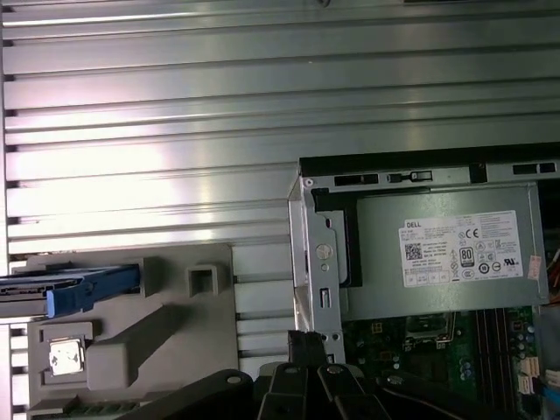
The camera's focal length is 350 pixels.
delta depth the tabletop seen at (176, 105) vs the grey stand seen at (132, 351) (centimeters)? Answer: 14.6 centimeters
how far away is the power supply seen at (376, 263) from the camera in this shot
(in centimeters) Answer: 21.7 centimeters
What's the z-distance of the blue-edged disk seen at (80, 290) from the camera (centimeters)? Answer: 22.8 centimeters
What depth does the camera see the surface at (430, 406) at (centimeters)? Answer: 9.5 centimeters
